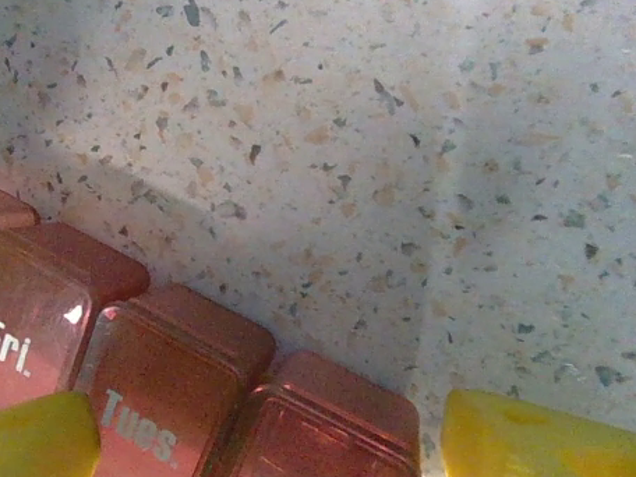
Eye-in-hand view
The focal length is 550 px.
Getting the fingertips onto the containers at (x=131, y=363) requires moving 1 in left, 0 in up and 0 in forward.
